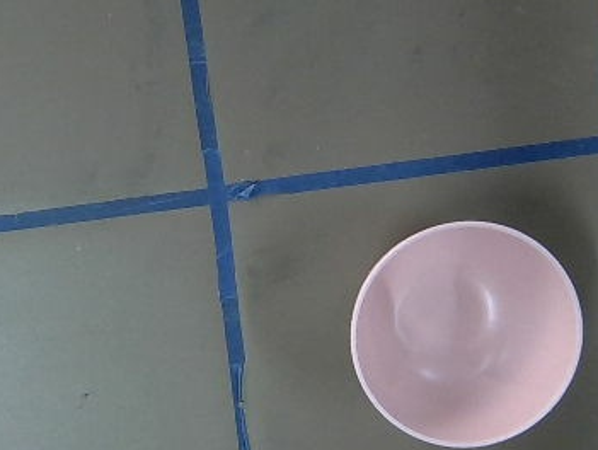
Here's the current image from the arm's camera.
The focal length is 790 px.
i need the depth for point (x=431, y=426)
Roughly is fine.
It's roughly 0.43m from the lens.
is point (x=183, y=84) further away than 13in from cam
Yes.
